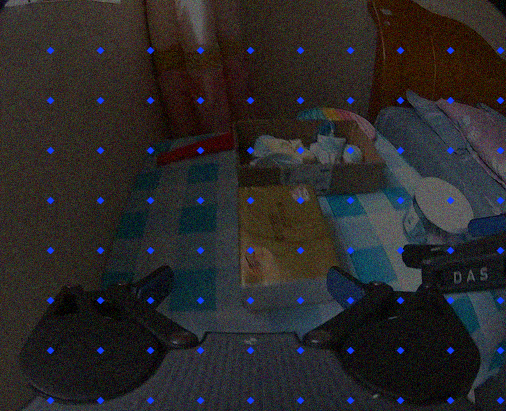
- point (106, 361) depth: 1.7 inches
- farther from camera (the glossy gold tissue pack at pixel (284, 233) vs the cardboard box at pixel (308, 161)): The cardboard box
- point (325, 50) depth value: 36.1 inches
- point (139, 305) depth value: 3.0 inches
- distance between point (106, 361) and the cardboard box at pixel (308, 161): 12.8 inches
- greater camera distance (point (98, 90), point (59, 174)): Point (98, 90)
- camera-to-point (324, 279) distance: 7.8 inches
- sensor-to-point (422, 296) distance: 2.8 inches
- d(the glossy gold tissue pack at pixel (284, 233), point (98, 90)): 13.6 inches
